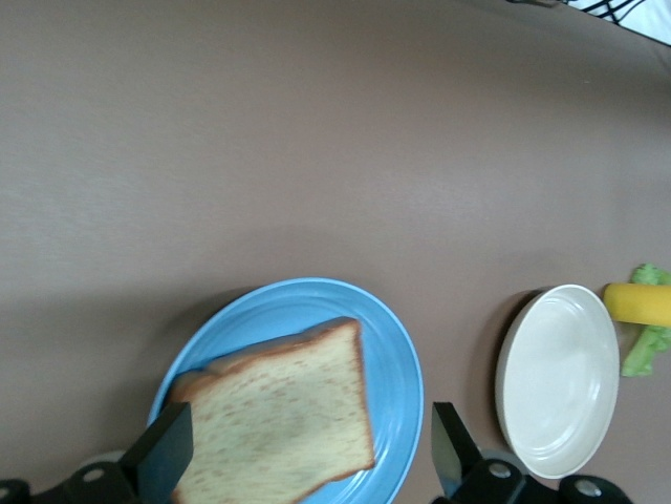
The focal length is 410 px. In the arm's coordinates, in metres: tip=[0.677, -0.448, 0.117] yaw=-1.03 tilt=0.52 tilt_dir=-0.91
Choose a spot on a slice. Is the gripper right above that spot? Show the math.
Slice: at (280, 412)
Where the gripper would land: (235, 349)
Offset right in the image ~ 0.025 m
Offset up in the image ~ -0.043 m
Image right, in the arm's axes = (cos(yaw), sin(yaw)) = (cos(-1.03), sin(-1.03)) = (0.515, -0.857)
Image up, in the arm's axes = (-sin(yaw), cos(yaw)) = (0.857, 0.515)
Move = offset right * image right + offset up * image up = 0.025 * (0.515, -0.857) + (-0.043) * (0.857, 0.515) = (-0.024, -0.044) m
New position = tip + move = (0.677, -0.448) + (-0.024, -0.044) = (0.653, -0.492) m
Length of the move = sqrt((-0.024)**2 + (-0.044)**2) = 0.050 m
Lined up (within 0.02 m)? 0.050 >= 0.02, so no
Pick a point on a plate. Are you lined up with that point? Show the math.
Plate: at (558, 368)
Where the gripper would land: (235, 349)
Offset right in the image ~ 0.366 m
Offset up in the image ~ -0.075 m
Image right, in the arm's axes = (cos(yaw), sin(yaw)) = (cos(-1.03), sin(-1.03)) = (0.515, -0.857)
Image up, in the arm's axes = (-sin(yaw), cos(yaw)) = (0.857, 0.515)
Move = offset right * image right + offset up * image up = 0.366 * (0.515, -0.857) + (-0.075) * (0.857, 0.515) = (0.124, -0.352) m
New position = tip + move = (0.677, -0.448) + (0.124, -0.352) = (0.801, -0.800) m
Length of the move = sqrt(0.124**2 + (-0.352)**2) = 0.373 m
Lined up (within 0.02 m)? 0.373 >= 0.02, so no
